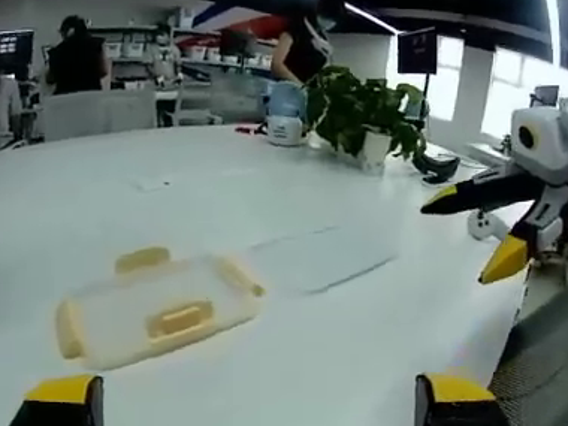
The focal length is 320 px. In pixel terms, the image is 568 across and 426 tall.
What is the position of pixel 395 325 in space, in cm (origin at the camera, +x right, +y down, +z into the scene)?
(11.7, 11.5, 30.1)

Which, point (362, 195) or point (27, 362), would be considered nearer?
point (27, 362)

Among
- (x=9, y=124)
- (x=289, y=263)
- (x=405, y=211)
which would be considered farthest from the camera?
(x=9, y=124)

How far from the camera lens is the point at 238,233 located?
43.3 centimetres

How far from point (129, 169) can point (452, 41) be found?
19.617 ft

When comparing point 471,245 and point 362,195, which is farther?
point 362,195

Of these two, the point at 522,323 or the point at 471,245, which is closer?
the point at 522,323

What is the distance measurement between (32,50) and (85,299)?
322.0 cm

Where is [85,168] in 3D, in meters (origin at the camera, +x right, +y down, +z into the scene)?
(-0.445, -0.108, 0.611)

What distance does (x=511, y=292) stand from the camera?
383mm

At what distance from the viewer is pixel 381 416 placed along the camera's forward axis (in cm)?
19.8

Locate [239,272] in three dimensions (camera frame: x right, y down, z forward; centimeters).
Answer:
(-4.9, 6.7, 34.8)

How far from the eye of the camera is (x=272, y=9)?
191.72 inches

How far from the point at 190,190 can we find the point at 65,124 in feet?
2.40

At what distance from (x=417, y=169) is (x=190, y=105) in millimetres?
2395

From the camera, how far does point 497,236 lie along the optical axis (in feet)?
1.76

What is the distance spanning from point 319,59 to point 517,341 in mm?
1683

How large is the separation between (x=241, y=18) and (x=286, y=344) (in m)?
6.08

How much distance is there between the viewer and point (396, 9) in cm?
465.8

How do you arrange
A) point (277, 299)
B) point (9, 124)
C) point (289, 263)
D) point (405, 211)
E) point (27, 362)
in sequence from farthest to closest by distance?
point (9, 124), point (405, 211), point (289, 263), point (277, 299), point (27, 362)

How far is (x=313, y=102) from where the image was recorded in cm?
86.2

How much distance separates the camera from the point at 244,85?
307.9cm

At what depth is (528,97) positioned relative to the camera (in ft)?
12.76
